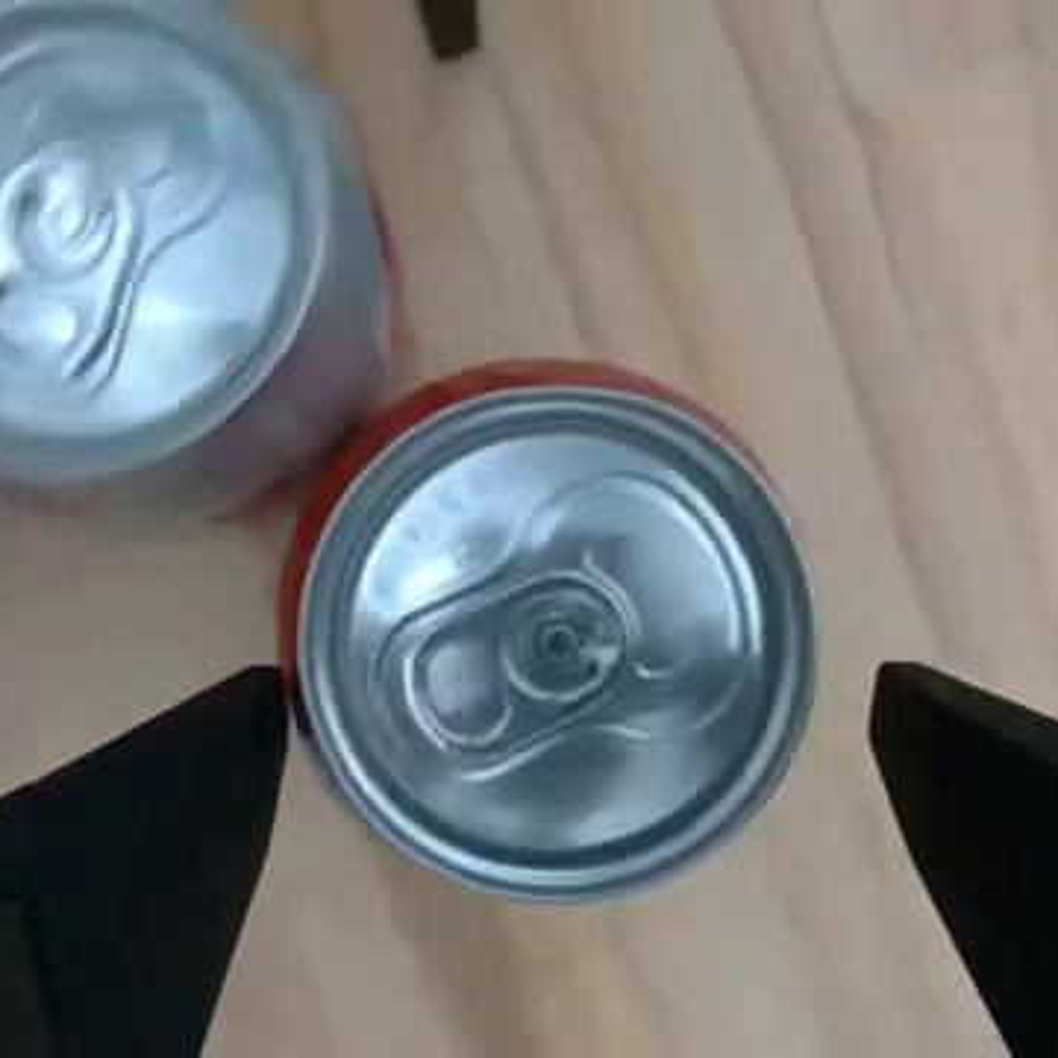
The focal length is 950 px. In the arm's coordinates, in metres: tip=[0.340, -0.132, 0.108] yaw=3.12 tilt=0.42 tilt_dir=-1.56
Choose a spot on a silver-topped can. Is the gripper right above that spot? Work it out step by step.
Silver-topped can: pixel (551, 612)
Where the gripper would land: (589, 693)
Gap right in the picture ≈ -0.005 m
Gap up in the picture ≈ 0.009 m
Picture right, in the arm's axes = (cos(yaw), sin(yaw)) = (cos(3.12), sin(3.12)) = (-1.000, 0.022)
Picture up, in the arm's axes = (-sin(yaw), cos(yaw)) = (-0.022, -1.000)
Move = gap right × picture right + gap up × picture up = -0.005 × (-1.000, 0.022) + 0.009 × (-0.022, -1.000) = (0.005, -0.009) m
Goal = tip + move = (0.340, -0.132) + (0.005, -0.009) = (0.345, -0.141) m
Distance to move = √(0.005² + (-0.009)²) = 0.010 m
Lined up (within 0.02 m)? 0.010 < 0.02, so yes
